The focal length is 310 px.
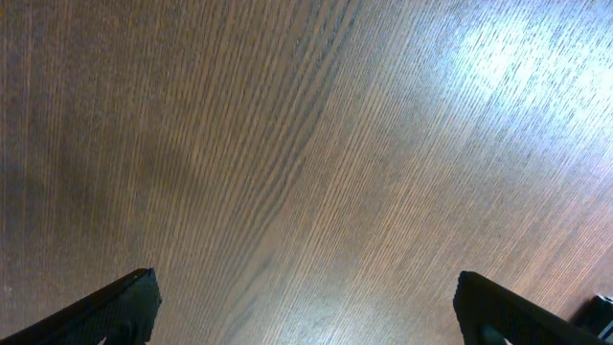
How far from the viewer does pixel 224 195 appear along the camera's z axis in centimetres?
19.1

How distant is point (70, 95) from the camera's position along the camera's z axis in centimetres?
15.6

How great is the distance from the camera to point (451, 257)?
244 millimetres

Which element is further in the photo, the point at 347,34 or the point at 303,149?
the point at 303,149

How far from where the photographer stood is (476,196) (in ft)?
0.73

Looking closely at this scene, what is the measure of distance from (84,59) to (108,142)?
4.2 cm

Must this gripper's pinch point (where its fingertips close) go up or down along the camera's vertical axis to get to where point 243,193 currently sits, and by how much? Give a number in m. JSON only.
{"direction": "up", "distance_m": 0.021}

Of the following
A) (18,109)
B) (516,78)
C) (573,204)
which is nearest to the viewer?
(18,109)

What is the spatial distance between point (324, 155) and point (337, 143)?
0.44 inches

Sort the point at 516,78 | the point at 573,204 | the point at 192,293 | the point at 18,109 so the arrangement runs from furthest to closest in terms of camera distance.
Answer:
the point at 573,204
the point at 192,293
the point at 516,78
the point at 18,109

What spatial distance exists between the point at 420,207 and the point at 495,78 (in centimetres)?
9.5

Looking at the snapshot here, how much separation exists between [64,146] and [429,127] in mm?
210

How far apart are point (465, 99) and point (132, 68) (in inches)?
7.51

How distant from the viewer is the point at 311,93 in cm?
17.5

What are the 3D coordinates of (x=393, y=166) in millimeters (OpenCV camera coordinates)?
(58, -3, 202)

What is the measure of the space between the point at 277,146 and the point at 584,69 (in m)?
0.20

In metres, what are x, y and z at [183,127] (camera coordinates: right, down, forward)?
(-0.067, -0.024, 0.171)

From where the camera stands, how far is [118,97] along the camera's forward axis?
16.0cm

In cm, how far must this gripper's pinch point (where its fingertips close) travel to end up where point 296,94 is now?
11.1

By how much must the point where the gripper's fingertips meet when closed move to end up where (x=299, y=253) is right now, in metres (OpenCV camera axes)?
(-0.003, 0.023, 0.123)

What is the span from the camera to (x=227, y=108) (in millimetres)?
171

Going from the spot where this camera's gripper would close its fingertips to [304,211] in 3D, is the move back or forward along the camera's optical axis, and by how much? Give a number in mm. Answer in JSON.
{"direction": "forward", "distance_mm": 110}

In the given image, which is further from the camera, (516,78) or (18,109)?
(516,78)

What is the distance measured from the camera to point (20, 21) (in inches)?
5.56

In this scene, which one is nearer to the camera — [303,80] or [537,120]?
[303,80]

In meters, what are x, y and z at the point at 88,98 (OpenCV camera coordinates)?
(-0.110, -0.037, 0.158)

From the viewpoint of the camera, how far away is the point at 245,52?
0.16 meters
